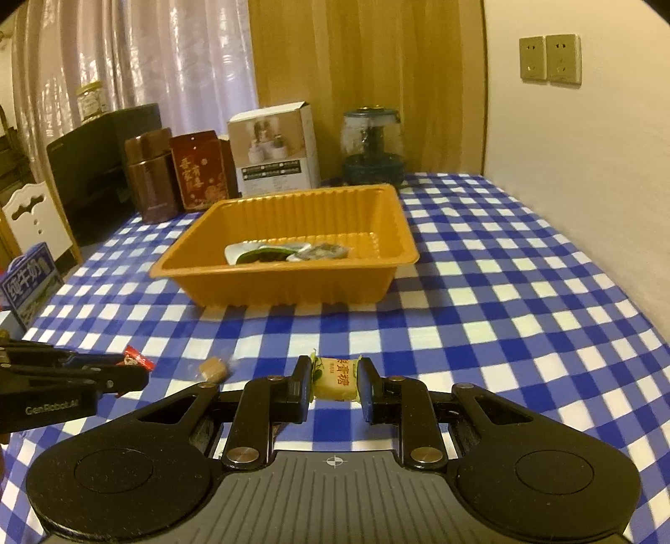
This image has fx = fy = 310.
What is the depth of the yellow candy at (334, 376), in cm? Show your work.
Real size: about 1.9 cm
Edges: (334, 358), (335, 401)
Apparent size = sqrt((335 - 334)^2 + (401 - 358)^2) = 43 px
Distance = focal length * real size / apparent size = 310 * 1.9 / 43 = 13.7 cm
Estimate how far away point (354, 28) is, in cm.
47.5
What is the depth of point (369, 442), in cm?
19.9
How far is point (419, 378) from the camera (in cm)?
24.1
